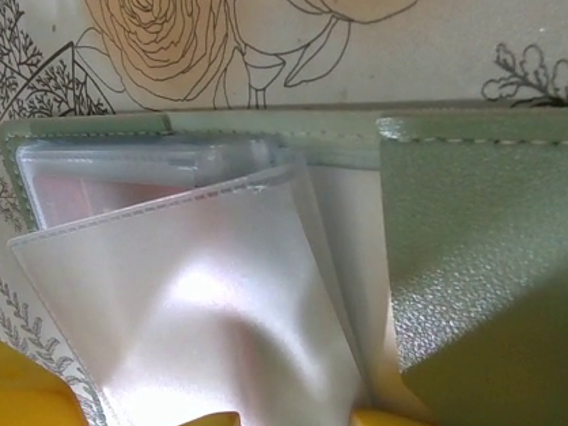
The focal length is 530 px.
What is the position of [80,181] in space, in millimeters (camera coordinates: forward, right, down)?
(114, -43, -7)

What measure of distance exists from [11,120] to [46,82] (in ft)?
0.081

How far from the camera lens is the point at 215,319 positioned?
92 mm

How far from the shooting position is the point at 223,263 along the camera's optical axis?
0.280 ft

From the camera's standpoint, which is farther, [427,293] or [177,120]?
[177,120]

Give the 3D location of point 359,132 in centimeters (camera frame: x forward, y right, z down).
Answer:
(7.4, 1.0, -1.1)

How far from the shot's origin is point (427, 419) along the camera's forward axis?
8.2 centimetres

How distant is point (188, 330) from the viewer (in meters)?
0.097

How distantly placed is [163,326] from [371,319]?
1.60 inches

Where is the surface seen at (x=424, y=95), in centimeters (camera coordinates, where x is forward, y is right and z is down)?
(6.7, 1.8, -1.5)

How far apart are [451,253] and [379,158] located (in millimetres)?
16

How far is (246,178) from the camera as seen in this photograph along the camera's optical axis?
8.0cm

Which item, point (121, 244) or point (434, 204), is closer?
point (434, 204)

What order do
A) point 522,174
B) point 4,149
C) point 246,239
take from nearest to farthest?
point 522,174 → point 246,239 → point 4,149

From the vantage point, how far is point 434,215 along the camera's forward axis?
0.069m

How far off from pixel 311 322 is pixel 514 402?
0.105 ft

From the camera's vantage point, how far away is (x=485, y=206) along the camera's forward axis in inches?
2.53

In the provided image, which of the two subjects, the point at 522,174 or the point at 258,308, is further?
the point at 258,308

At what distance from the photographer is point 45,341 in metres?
0.181

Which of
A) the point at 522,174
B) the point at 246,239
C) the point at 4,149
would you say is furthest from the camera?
the point at 4,149

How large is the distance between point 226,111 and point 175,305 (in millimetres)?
36

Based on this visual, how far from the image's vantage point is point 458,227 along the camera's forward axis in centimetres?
6.7

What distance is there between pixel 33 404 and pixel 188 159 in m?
0.053
